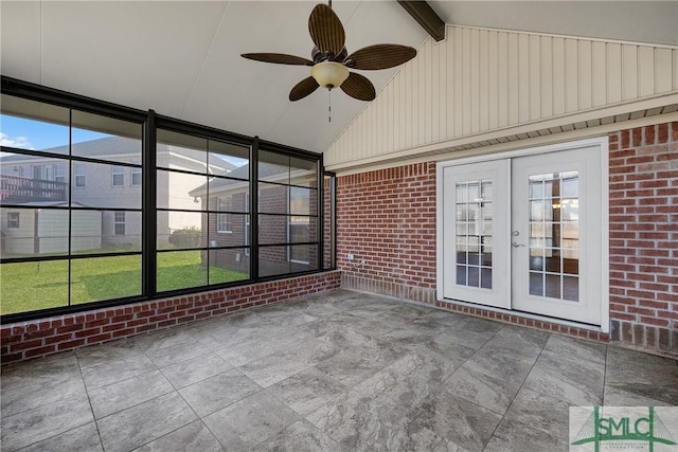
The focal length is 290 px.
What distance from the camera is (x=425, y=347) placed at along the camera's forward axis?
2.97m

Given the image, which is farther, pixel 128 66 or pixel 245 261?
pixel 245 261

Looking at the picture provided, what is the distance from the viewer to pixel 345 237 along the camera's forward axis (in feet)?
18.7

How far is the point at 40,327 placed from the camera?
2762mm

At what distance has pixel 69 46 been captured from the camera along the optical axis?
2.68 meters

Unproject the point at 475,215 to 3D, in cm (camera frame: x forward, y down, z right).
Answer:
(413, -15, 196)

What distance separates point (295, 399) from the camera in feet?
6.82

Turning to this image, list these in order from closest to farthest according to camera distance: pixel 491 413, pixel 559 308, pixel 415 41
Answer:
pixel 491 413 → pixel 559 308 → pixel 415 41

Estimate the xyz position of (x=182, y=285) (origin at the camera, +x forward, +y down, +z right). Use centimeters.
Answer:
(416, 86, -227)

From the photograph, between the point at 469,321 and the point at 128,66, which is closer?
the point at 128,66

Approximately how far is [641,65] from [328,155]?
165 inches

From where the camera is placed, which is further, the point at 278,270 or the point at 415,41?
the point at 278,270

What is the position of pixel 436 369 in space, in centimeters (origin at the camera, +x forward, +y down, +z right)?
(251, 126, 86)

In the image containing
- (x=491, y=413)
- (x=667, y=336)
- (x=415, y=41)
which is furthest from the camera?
(x=415, y=41)

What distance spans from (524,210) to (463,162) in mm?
1054

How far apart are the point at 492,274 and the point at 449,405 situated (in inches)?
95.6

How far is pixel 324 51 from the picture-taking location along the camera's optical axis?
7.68 feet

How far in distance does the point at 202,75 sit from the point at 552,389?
183 inches

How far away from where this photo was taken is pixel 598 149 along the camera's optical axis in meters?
3.20

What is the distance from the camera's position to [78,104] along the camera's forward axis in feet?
10.3

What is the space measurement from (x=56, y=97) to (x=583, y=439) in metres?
5.28

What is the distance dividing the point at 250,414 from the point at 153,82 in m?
3.54

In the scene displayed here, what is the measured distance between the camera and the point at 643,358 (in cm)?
272
